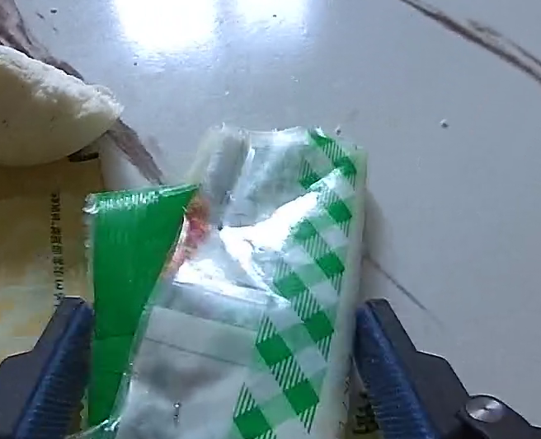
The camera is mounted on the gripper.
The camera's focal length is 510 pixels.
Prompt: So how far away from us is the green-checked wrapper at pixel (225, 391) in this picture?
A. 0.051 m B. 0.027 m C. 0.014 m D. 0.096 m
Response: D

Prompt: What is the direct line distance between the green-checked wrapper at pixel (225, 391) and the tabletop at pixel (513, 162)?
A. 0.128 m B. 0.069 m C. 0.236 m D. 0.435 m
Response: A

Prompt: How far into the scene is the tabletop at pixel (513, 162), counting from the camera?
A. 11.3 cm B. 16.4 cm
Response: B

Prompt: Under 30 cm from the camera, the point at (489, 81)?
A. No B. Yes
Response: B

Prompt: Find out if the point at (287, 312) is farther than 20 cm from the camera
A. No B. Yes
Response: A

